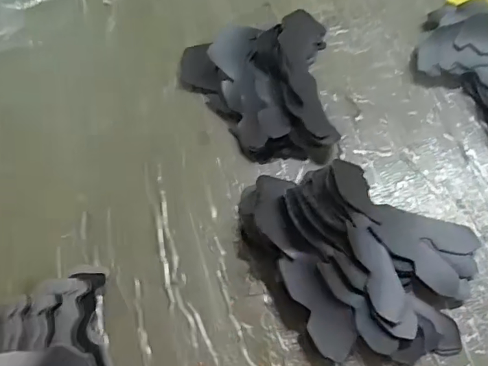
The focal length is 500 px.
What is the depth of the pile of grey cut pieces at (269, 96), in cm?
49.1
